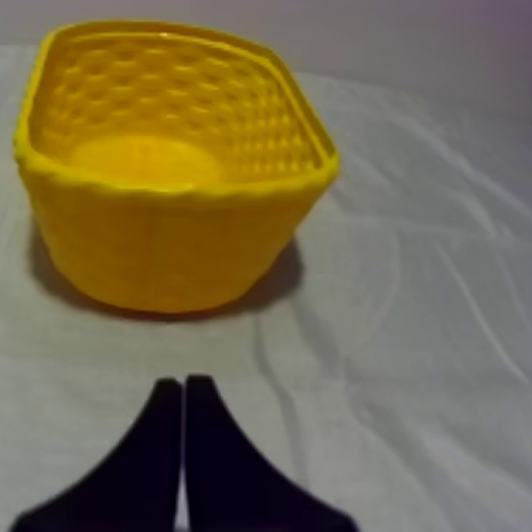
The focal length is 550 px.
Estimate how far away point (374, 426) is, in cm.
30.5
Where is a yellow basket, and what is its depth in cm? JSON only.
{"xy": [177, 157], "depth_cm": 45.3}
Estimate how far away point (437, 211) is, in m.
0.473
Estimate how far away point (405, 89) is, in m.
0.661
